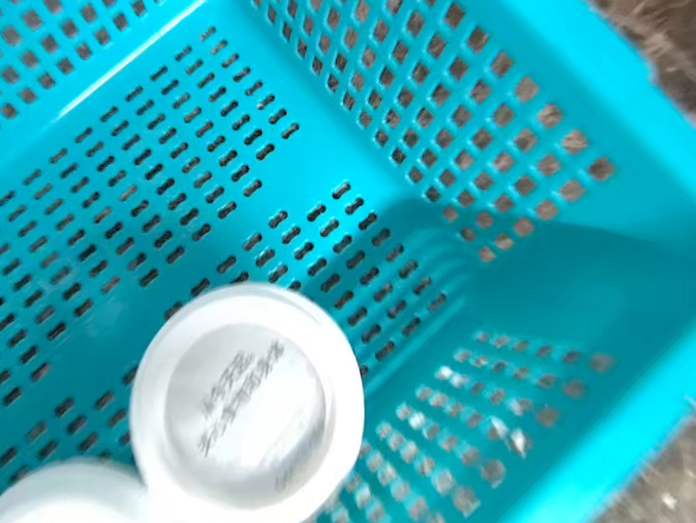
What's the straight distance from the yogurt cup at pixel 250,389 over to the turquoise basket at pixel 161,44? In millimetres, please. Leave out the unit.
Answer: 175
The turquoise basket at pixel 161,44 is how far from the camera? In millimetres, please. Leave out the unit.
Answer: 276
What distance separates the yogurt cup at pixel 250,389 from the camera? In millimetres, please. Leave out the unit.
Answer: 178
Before the grasp: does the yogurt cup at pixel 250,389 fit within a 86 millimetres grip aperture?
Answer: yes
